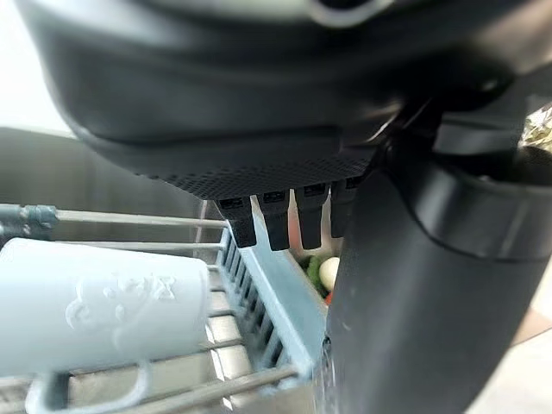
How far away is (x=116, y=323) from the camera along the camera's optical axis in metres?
0.128

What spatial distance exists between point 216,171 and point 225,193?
0.56 inches

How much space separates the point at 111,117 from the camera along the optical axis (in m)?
0.050

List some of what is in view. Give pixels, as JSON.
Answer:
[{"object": "wire rack", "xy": [250, 294]}, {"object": "pale blue cup", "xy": [96, 301]}]

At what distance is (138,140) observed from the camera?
0.055 metres

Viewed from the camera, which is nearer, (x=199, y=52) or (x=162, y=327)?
(x=199, y=52)

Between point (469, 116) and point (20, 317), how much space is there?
17.5 cm

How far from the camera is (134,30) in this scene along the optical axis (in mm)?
40

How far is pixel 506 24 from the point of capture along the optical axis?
1.61 inches

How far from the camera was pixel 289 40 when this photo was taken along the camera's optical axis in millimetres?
43

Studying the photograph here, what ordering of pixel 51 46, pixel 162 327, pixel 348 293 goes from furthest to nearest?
pixel 162 327, pixel 348 293, pixel 51 46

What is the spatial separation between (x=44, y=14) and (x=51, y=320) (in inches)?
5.20

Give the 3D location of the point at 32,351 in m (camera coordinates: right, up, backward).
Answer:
(-0.109, -0.057, -0.108)

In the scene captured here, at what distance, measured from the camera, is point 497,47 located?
4.4cm

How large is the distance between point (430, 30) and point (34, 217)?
0.677 feet

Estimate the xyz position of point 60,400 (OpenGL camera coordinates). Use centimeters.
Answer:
(-9.5, -7.6, -10.6)

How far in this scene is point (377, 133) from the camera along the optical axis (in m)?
0.061

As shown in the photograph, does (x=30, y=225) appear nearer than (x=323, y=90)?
No
